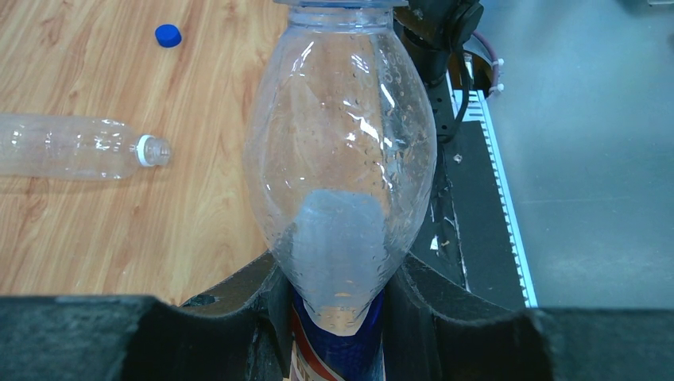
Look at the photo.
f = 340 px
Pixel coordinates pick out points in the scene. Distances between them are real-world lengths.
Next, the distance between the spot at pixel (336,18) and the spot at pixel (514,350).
7.0 cm

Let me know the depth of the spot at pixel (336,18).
7.5 cm

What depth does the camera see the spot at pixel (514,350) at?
4.1 cm

